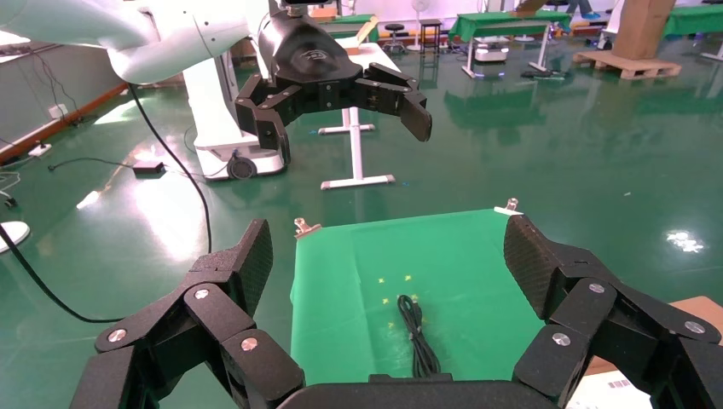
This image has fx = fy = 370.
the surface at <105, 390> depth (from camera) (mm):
72
